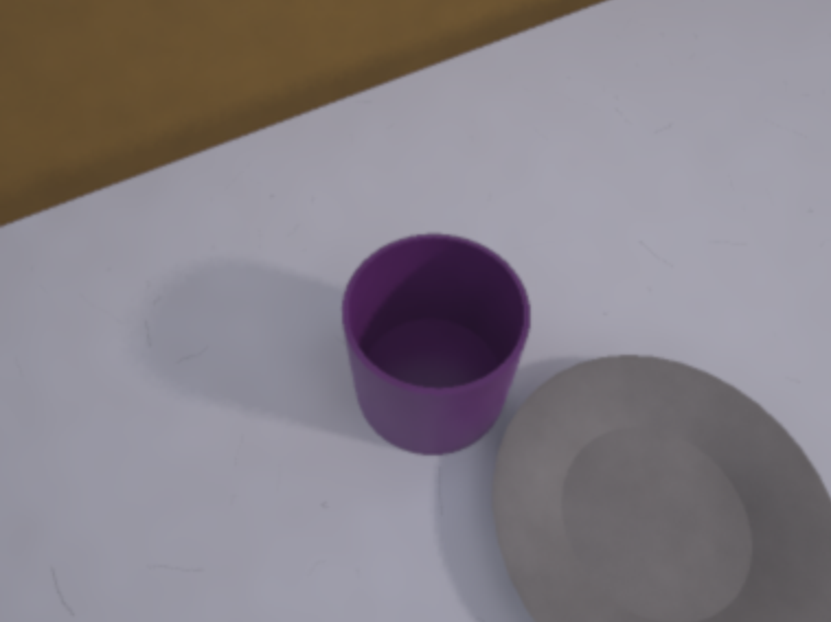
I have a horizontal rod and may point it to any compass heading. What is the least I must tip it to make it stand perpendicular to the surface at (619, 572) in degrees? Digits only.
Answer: 90
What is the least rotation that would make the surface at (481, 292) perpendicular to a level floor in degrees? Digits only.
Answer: 1
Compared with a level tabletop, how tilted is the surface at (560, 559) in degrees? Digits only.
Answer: 26
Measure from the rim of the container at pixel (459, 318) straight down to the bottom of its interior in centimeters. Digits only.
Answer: 7.3
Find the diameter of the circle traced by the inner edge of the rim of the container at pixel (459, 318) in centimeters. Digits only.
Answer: 7.7
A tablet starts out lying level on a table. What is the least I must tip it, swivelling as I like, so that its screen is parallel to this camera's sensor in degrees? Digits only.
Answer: 32
